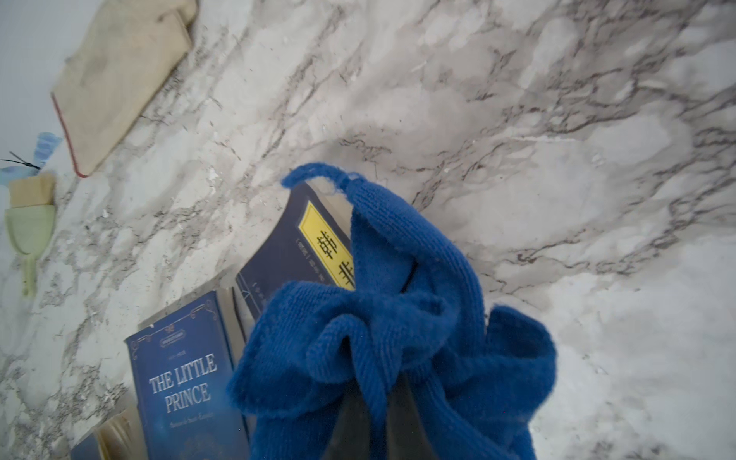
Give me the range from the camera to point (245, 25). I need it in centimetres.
Depth: 23.6 cm.

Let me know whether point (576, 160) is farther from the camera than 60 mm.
Yes.

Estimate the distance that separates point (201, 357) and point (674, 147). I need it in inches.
Roughly 13.1 in in a straight line.

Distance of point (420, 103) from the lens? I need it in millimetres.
Close to 174 mm.

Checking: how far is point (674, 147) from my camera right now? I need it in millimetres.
About 126 mm from the camera.

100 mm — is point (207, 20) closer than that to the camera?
No.

